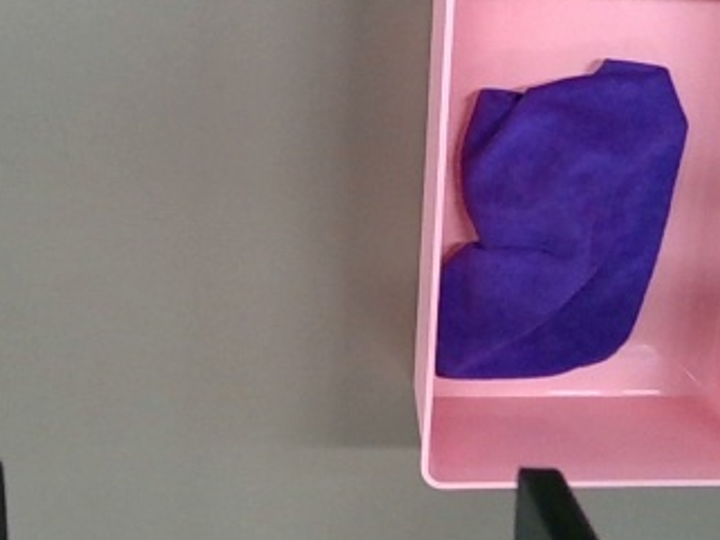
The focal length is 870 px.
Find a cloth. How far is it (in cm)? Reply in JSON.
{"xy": [573, 160], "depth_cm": 56.5}
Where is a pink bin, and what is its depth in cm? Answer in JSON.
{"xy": [703, 402], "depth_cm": 62.7}
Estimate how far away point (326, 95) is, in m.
0.58
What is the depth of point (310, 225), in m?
0.60
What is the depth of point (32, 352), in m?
0.61
